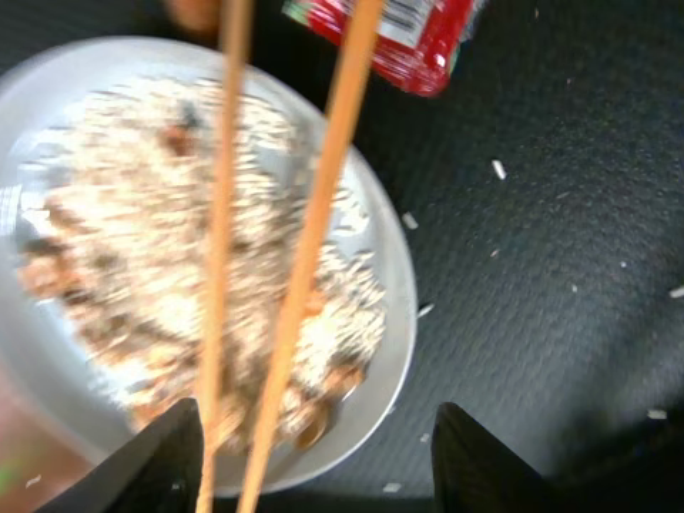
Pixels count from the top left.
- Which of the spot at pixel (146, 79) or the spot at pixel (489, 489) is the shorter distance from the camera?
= spot at pixel (489, 489)
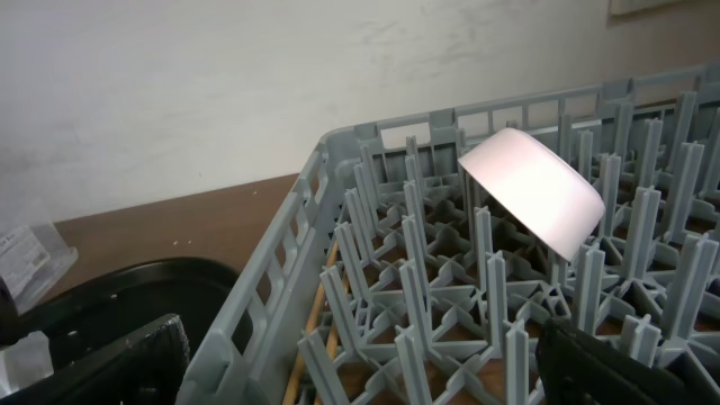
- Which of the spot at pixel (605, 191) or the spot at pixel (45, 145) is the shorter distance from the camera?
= spot at pixel (605, 191)
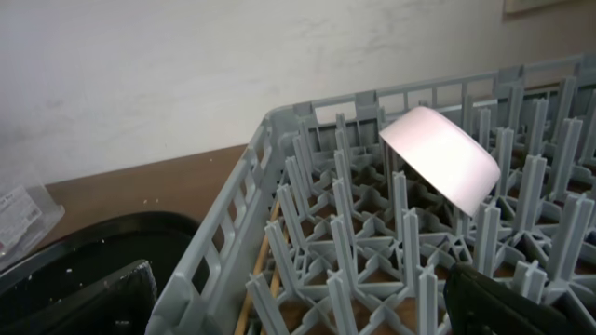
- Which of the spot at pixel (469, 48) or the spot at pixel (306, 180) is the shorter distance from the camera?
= spot at pixel (306, 180)
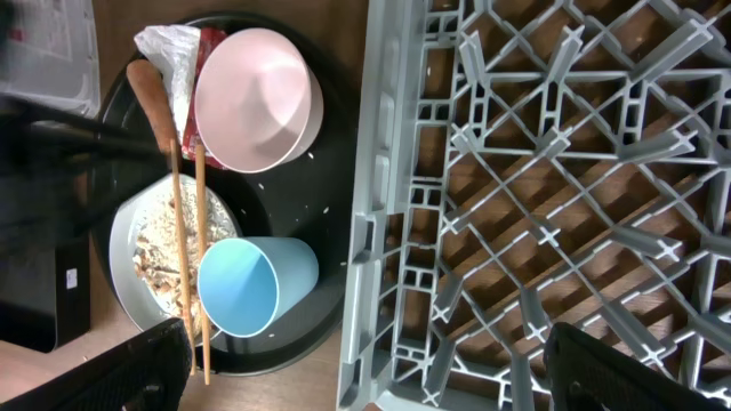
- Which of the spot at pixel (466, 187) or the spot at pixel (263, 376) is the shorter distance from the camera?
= spot at pixel (466, 187)
